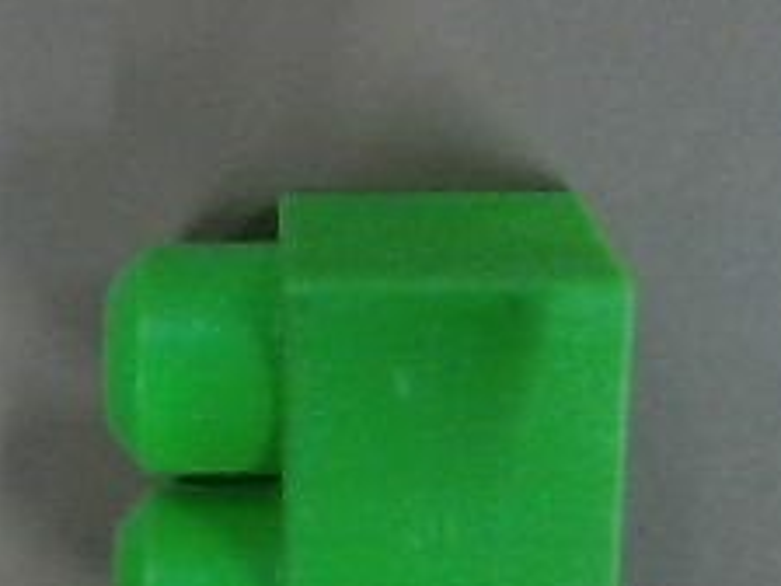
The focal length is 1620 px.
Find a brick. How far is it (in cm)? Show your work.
Location: (448, 500)
Edges: (158, 488), (622, 488)
Apparent size = 622 - 158 = 464 px
Real size ≈ 5.5 cm
Distance = focal length × real size / apparent size = 1620 × 5.5 / 464 = 19.2 cm
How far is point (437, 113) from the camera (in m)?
0.202
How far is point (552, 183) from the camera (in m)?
0.204
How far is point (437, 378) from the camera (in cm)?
17.5
